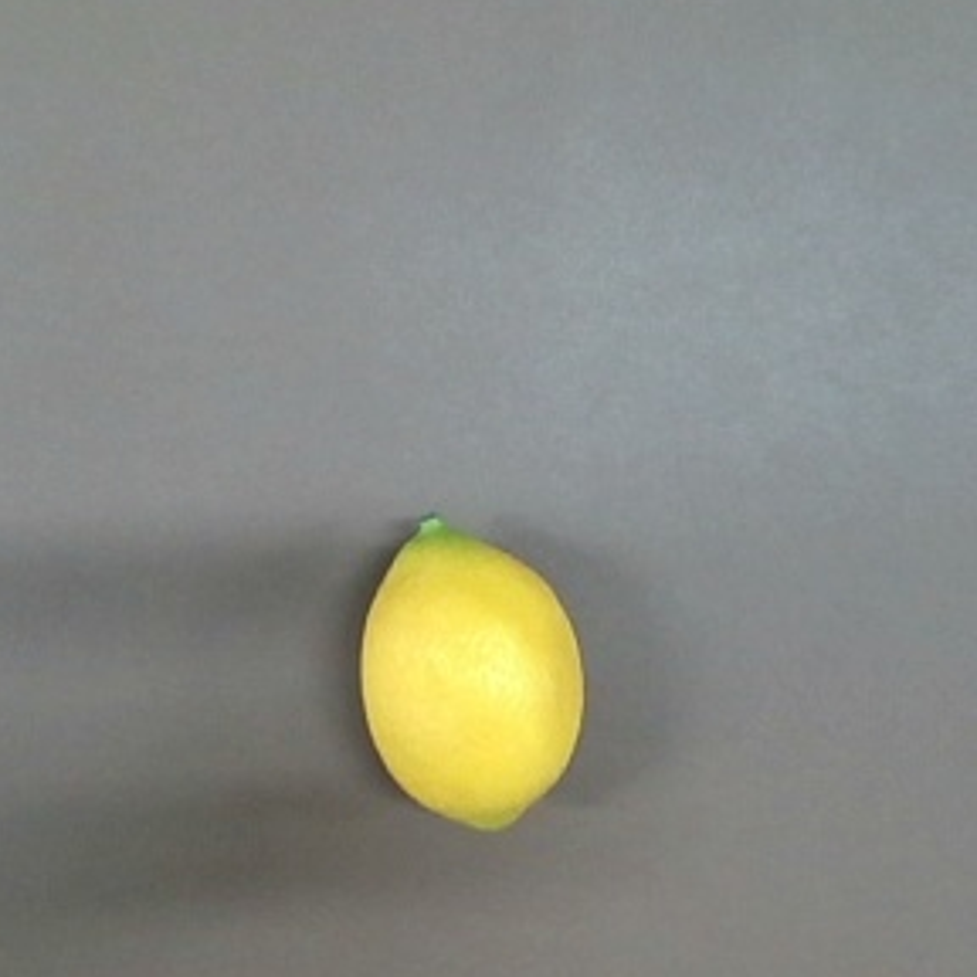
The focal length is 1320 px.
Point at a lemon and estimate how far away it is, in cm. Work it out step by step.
Position in the image: (469, 656)
Edges: (412, 796), (526, 569)
Apparent span = √((526 − 412)² + (796 − 569)²) = 254 px
Actual span ≈ 7.3 cm
Distance = focal length × actual span / apparent span = 1320 × 7.3 / 254 = 37.9 cm
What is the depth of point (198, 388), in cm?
40.1
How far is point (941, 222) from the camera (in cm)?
39.2
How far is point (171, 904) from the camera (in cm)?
42.5
